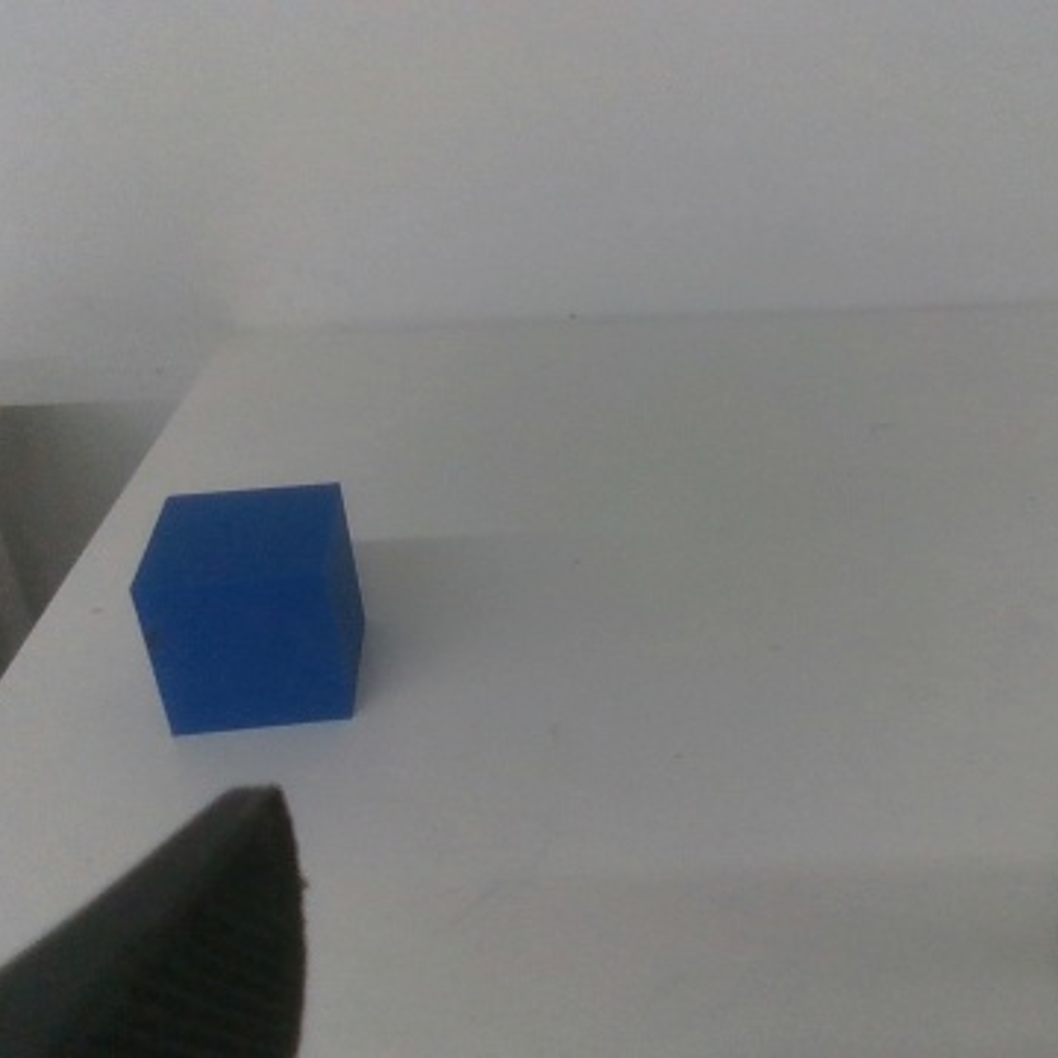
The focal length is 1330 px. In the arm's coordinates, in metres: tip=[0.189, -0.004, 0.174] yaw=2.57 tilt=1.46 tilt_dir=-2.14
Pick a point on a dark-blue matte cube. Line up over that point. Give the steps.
Dark-blue matte cube: pixel (248, 592)
Going straight down, the gripper lands: below the image
Offset right in the image: about -0.116 m
Offset up in the image: about 0.220 m
Image right, in the arm's axes = (cos(yaw), sin(yaw)) = (cos(2.57), sin(2.57)) = (-0.841, 0.541)
Image up, in the arm's axes = (-sin(yaw), cos(yaw)) = (-0.541, -0.841)
Move = offset right * image right + offset up * image up = -0.116 * (-0.841, 0.541) + 0.220 * (-0.541, -0.841) = (-0.021, -0.248) m
Target = tip + move = (0.189, -0.004) + (-0.021, -0.248) = (0.168, -0.252) m
Length of the move = sqrt((-0.021)^2 + (-0.248)^2) = 0.249 m
Lined up before the move (within 0.02 m)? 0.249 >= 0.02, so no
